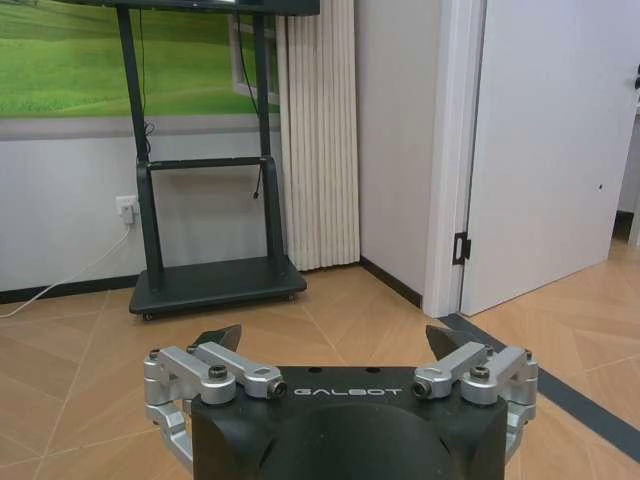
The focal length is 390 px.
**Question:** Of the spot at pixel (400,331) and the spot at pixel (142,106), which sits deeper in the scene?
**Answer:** spot at pixel (142,106)

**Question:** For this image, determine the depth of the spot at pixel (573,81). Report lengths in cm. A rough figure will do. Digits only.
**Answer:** 154

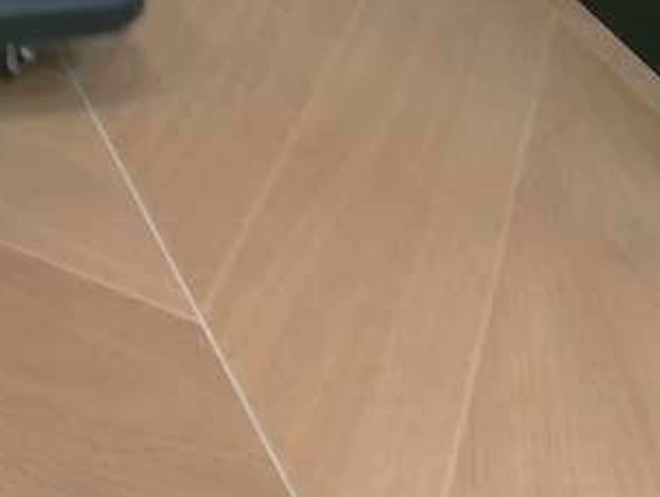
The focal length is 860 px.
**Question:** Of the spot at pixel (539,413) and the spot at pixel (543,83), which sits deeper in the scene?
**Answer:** spot at pixel (543,83)

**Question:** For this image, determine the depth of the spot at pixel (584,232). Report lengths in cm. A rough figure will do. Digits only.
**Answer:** 55

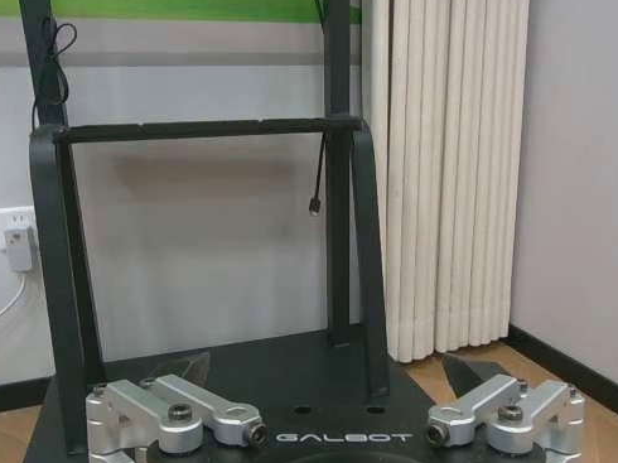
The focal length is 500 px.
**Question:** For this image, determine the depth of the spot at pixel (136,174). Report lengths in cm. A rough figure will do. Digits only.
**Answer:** 100

